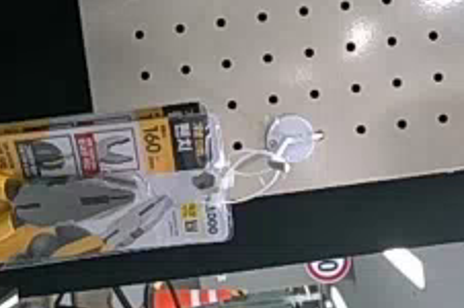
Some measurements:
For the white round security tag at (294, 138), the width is 3.4 cm.
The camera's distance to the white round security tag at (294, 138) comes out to 31.0 cm.
